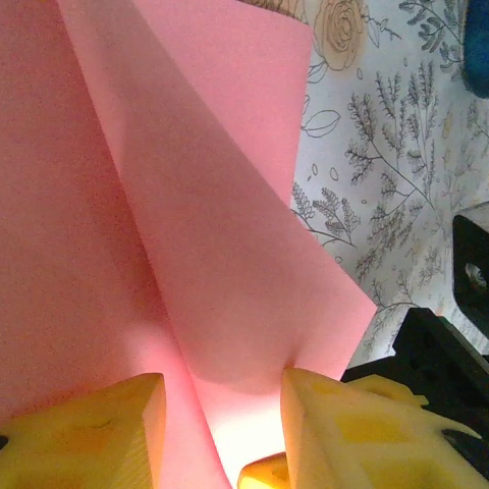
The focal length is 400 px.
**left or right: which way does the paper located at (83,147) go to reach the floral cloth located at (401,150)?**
Right.

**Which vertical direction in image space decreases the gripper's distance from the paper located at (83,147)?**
Up.

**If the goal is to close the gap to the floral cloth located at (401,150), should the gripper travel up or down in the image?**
Up.

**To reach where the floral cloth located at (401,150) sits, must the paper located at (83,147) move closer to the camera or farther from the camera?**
Farther.

